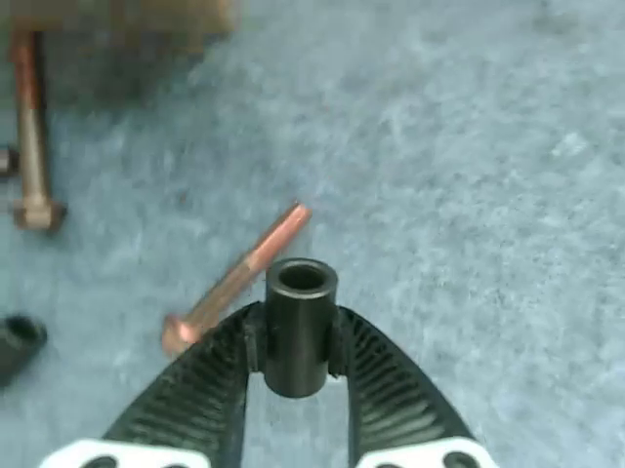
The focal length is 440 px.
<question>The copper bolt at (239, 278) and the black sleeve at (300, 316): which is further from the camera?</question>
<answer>The copper bolt</answer>
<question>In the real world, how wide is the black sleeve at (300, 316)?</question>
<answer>1.7 centimeters</answer>
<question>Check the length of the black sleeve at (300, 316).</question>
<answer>3.7 centimeters</answer>
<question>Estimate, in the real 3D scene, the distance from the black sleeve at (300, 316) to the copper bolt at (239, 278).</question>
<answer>6.5 centimeters</answer>
